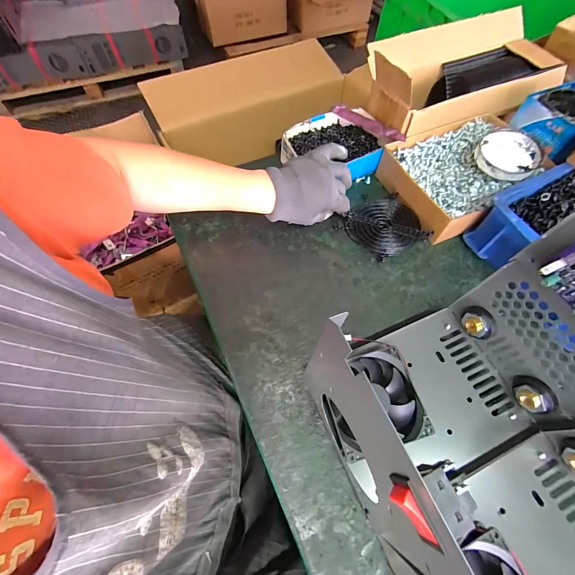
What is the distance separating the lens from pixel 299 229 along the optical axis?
0.44 m

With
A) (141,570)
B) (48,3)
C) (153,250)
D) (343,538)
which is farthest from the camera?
(48,3)

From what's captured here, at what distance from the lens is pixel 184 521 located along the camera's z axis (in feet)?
0.95

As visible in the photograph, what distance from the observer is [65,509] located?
0.16 m

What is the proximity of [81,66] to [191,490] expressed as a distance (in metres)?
2.09

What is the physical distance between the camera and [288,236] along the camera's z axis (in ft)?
1.43

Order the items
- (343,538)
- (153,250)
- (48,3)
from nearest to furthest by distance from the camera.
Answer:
1. (343,538)
2. (153,250)
3. (48,3)

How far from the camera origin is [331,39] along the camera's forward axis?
202.0cm

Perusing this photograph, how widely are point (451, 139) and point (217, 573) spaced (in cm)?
68.4

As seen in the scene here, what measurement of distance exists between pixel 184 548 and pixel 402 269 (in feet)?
1.36

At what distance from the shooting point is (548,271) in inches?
9.25

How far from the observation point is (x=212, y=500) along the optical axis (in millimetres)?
329

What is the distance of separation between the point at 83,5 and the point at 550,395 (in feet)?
8.42

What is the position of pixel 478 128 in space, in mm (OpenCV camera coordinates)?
(305, -256, 479)

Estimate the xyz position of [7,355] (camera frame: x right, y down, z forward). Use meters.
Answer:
(-0.164, 0.039, 0.171)

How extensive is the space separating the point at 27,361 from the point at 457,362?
0.40 meters

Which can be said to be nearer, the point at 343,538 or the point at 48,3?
the point at 343,538

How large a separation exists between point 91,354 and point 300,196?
283mm

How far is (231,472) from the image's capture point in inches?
14.92

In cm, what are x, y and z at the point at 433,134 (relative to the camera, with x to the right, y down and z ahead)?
(23.0, -24.2, 47.1)

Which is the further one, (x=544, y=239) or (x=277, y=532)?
(x=277, y=532)

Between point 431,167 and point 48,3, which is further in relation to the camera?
point 48,3

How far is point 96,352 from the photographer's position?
0.22 metres
